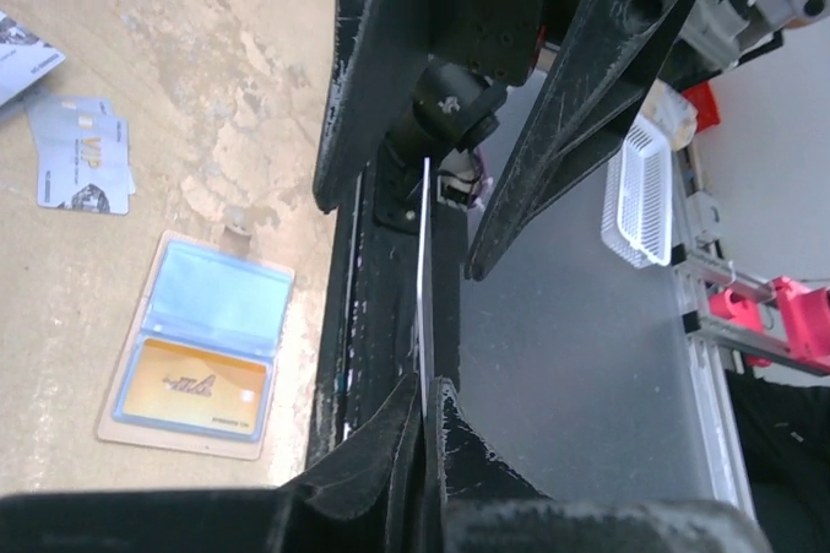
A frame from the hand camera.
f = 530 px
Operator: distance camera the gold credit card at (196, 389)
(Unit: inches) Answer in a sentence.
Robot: It's 14.8 in away.
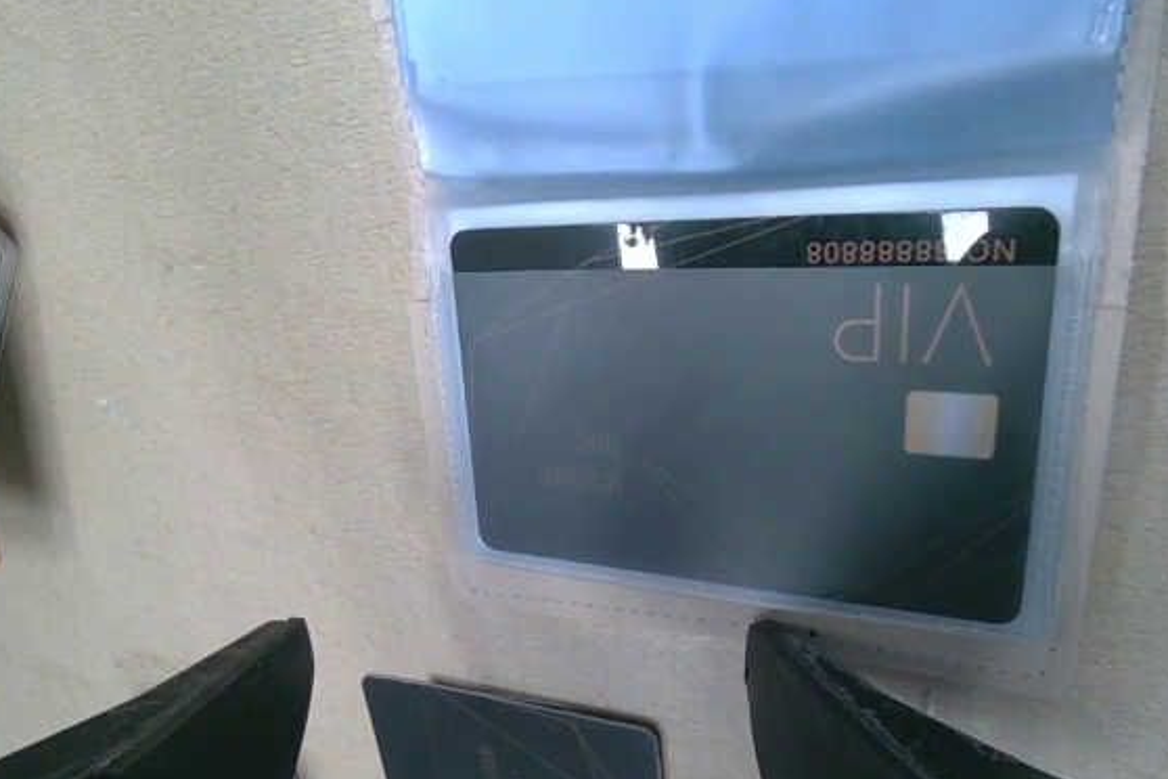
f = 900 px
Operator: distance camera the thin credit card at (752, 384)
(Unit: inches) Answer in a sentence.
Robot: It's 5.0 in away.
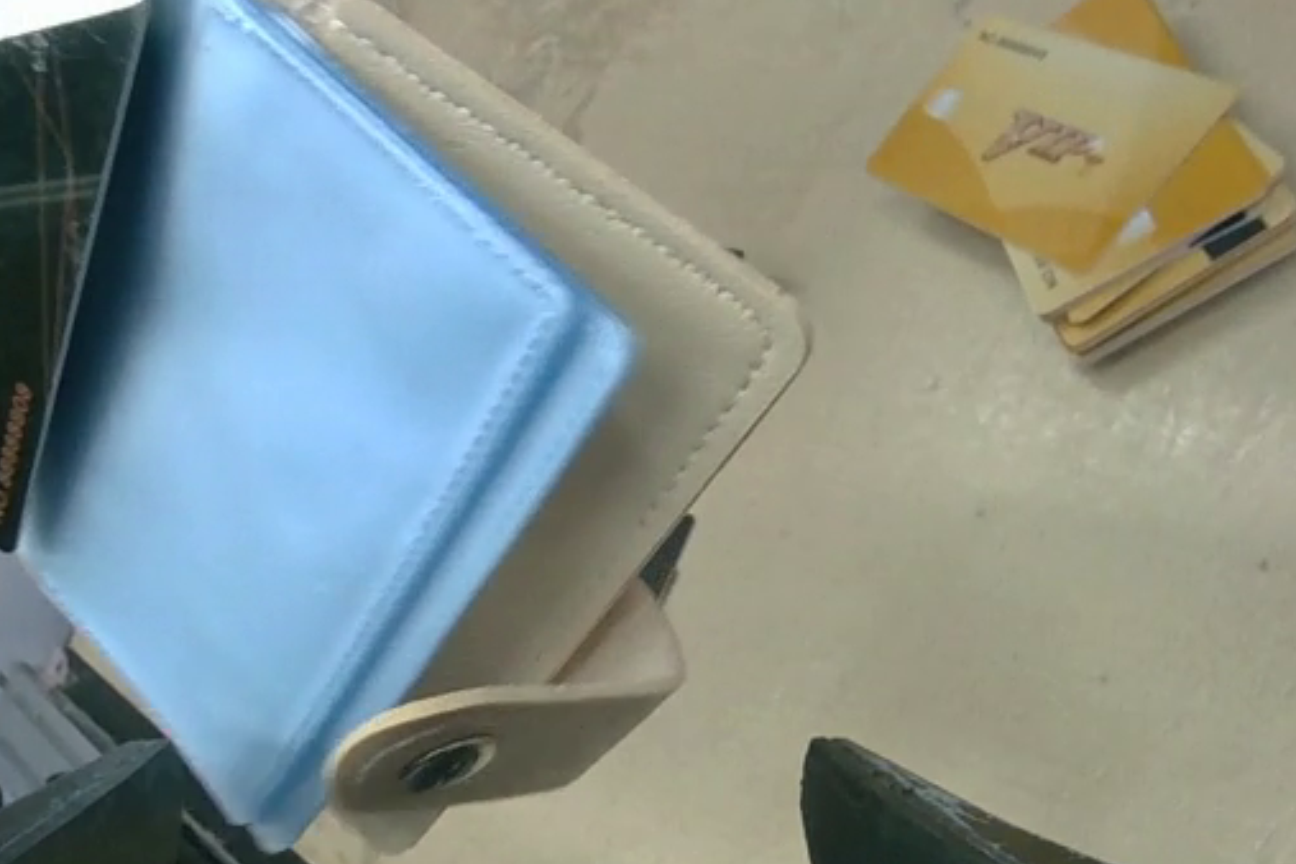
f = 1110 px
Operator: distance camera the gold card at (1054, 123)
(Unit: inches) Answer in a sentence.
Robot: It's 11.5 in away.
